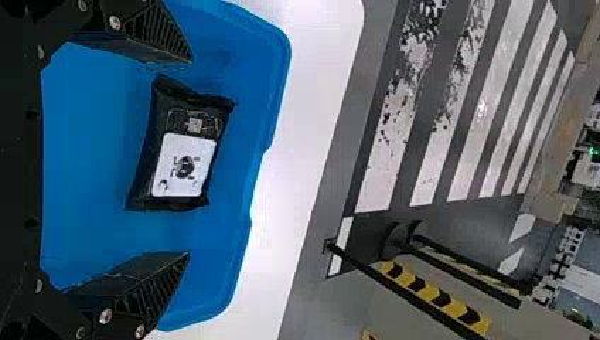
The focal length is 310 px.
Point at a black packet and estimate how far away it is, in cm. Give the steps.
Pixel: (188, 119)
Edges: (168, 209), (194, 92)
Size in pixels = √((194 − 168)² + (209 − 92)²) = 120 px
Real size ≈ 12.8 cm
Distance = focal length × real size ÷ size in pixels = 310 × 12.8 ÷ 120 = 33.1 cm
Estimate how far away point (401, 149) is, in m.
2.134
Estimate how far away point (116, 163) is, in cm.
30.1
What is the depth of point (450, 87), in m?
2.350
